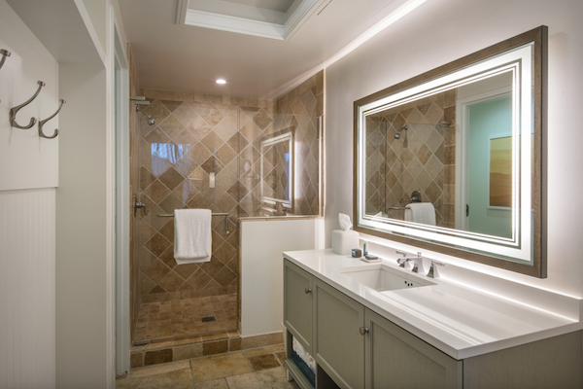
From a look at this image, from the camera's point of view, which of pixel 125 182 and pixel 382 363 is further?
pixel 125 182

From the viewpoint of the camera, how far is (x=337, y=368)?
1749mm

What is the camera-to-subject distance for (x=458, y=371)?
1069mm

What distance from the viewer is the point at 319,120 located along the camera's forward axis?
312 cm

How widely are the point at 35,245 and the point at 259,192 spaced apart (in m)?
1.88

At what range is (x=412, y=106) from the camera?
80.4 inches

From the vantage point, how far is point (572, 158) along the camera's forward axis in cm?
127

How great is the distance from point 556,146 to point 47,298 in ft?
6.35

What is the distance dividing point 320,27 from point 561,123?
1525mm

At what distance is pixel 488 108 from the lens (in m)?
1.56

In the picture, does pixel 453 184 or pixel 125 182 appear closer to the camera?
pixel 453 184

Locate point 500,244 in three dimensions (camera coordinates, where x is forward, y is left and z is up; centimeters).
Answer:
(150, -85, -20)

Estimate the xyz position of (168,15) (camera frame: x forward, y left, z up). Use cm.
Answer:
(219, 73, 107)

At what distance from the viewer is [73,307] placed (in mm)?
1467

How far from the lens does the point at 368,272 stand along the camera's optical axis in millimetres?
2109

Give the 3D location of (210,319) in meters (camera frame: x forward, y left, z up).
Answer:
(3.14, 0.69, -1.07)

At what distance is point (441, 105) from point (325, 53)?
1252 millimetres

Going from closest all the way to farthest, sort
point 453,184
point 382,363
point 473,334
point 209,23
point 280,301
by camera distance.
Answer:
point 473,334, point 382,363, point 453,184, point 209,23, point 280,301

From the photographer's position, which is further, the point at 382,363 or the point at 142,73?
the point at 142,73

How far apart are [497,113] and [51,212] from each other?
181 cm

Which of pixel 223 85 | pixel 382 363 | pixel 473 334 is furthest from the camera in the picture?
pixel 223 85

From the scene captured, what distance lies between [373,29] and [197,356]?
2.61 m

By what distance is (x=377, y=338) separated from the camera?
1450 mm
